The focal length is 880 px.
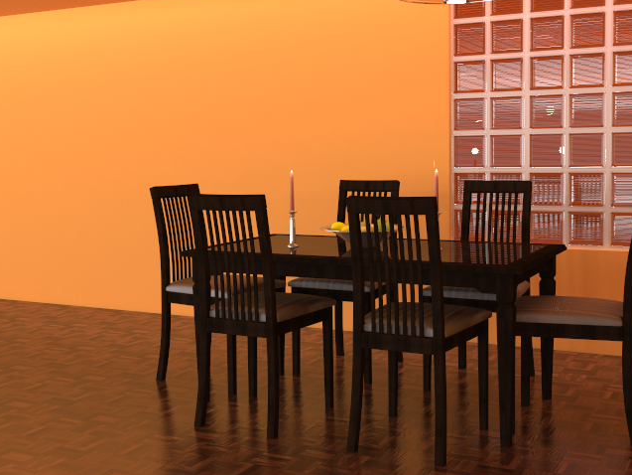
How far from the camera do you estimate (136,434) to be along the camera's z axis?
295 centimetres

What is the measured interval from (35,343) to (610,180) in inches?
112

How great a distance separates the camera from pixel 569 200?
4.02 metres

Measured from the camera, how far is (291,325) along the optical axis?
118 inches

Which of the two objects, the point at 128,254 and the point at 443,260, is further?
the point at 128,254

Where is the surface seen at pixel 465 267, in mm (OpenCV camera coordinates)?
(467, 94, 2758)

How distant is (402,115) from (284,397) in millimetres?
1636

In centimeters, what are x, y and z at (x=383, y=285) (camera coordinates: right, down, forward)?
(28, 20, 370)

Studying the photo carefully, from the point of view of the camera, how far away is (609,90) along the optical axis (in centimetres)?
390

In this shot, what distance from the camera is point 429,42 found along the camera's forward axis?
4.23m

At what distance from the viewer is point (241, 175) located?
4776mm

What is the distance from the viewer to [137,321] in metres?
4.89

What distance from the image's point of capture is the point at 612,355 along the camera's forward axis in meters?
3.99

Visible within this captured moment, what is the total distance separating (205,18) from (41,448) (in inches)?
107

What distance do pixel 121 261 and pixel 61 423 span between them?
7.25 ft

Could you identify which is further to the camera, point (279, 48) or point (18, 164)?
point (18, 164)

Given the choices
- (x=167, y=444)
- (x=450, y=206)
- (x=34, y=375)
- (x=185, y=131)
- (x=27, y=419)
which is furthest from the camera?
(x=185, y=131)

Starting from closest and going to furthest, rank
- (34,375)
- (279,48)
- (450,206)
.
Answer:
(34,375)
(450,206)
(279,48)

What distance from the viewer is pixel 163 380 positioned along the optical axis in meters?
3.64

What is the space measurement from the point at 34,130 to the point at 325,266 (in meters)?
3.09

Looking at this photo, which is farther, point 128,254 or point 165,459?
point 128,254

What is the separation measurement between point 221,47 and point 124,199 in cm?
109

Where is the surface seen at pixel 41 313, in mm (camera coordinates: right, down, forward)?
(-1620, 447, 5163)
